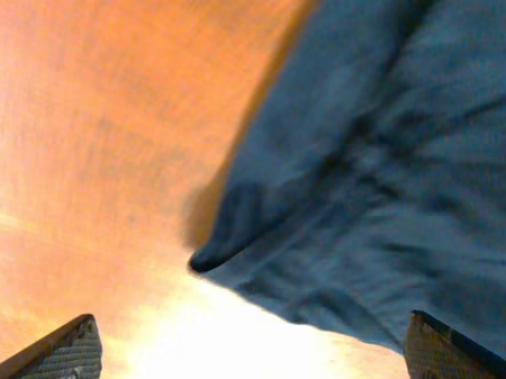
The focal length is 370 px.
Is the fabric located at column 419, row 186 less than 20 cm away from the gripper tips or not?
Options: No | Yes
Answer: Yes
